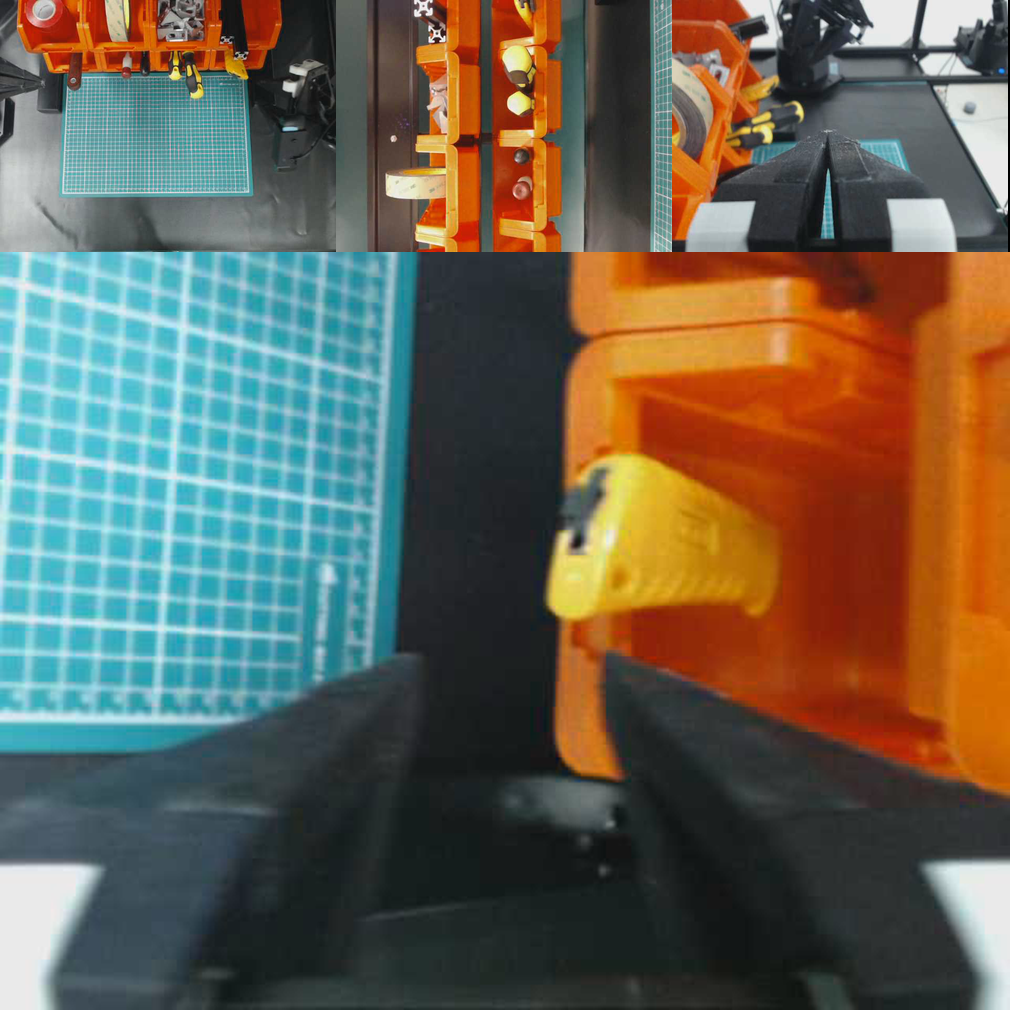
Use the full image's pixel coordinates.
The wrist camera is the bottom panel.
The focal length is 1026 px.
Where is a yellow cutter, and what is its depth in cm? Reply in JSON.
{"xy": [663, 554], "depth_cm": 23.0}
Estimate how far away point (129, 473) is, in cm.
31.7
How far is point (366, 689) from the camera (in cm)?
12.3
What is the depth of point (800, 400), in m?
0.254
